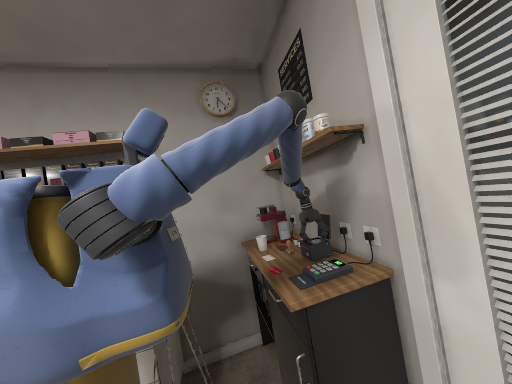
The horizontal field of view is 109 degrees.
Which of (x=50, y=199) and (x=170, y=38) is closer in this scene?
(x=50, y=199)

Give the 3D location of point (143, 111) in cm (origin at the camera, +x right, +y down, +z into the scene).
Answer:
(-37.9, -27.1, 62.1)

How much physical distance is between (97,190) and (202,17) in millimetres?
1365

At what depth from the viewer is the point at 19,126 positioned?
127.2cm

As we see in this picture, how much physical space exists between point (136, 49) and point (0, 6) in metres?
0.587

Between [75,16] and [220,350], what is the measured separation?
2.439 metres

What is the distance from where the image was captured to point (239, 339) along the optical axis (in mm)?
1559

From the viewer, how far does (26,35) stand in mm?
1093

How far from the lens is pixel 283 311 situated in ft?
2.810

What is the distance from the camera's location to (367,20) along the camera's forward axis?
66.4 centimetres

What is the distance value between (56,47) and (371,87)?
1.881 metres

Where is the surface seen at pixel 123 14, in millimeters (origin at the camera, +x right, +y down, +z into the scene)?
(-767, -1028, 1069)

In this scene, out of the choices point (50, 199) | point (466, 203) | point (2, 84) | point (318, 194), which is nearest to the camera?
point (50, 199)

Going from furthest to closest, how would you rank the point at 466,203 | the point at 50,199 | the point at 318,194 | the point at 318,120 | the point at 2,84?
the point at 2,84 → the point at 318,194 → the point at 318,120 → the point at 466,203 → the point at 50,199

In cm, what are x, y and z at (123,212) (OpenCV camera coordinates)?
(-26.0, 4.0, 36.1)

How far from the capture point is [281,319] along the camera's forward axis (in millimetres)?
910

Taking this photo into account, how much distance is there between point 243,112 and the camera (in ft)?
5.491

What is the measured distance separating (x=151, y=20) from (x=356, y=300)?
1.833m

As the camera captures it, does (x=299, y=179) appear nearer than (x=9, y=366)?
No

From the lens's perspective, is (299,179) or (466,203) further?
(299,179)

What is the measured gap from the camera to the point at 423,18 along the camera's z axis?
528 mm

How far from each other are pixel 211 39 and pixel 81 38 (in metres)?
0.810

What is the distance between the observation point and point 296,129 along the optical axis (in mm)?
618
